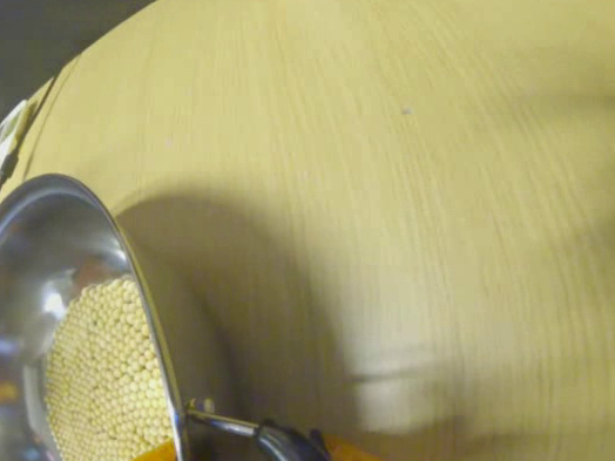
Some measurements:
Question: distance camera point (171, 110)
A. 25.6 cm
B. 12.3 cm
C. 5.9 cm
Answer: A.

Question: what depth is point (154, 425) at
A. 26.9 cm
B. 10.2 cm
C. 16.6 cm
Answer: C.

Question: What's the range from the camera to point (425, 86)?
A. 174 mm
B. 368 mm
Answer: A.

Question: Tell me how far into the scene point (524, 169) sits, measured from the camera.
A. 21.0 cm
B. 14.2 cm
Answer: B.

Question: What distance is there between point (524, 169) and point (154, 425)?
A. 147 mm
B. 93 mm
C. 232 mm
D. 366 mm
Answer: C.

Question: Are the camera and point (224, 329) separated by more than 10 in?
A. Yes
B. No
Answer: B.

